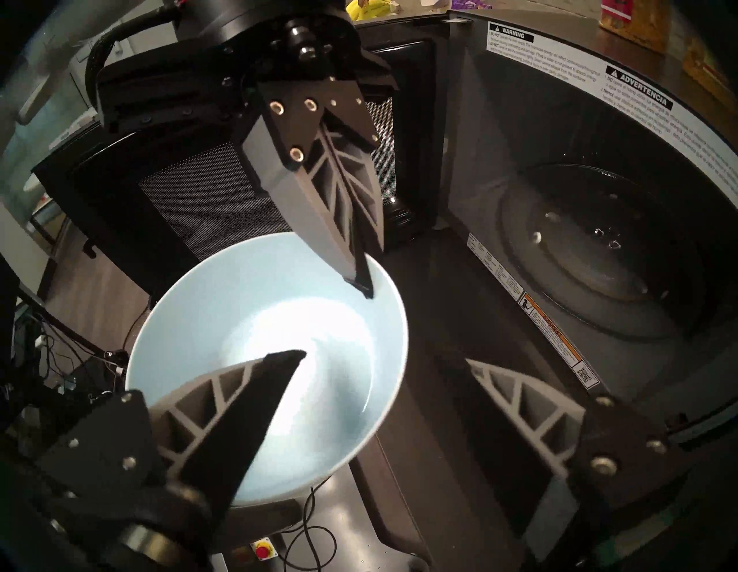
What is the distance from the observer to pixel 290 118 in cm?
9.9

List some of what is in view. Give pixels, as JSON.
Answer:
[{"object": "glass turntable", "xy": [598, 255]}]

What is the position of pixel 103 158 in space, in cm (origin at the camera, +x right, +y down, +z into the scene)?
(-22.8, -10.5, 19.8)

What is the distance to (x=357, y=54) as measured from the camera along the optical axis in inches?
4.82

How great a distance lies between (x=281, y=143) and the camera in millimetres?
97

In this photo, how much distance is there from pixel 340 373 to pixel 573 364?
299mm

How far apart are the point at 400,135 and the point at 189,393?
0.335 meters

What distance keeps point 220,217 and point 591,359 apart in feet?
1.454

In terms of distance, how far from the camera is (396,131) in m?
0.319

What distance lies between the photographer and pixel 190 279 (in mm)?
136

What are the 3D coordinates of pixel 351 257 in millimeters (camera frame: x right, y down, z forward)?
(-6, -9, 122)

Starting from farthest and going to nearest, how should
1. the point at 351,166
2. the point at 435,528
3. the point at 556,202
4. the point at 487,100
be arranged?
the point at 556,202, the point at 487,100, the point at 435,528, the point at 351,166

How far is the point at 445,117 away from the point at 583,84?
0.175 m

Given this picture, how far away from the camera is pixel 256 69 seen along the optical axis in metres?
0.097

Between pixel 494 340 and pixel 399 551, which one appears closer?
pixel 494 340

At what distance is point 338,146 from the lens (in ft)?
0.402

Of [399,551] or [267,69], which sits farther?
[399,551]

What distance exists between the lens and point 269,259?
0.488 feet
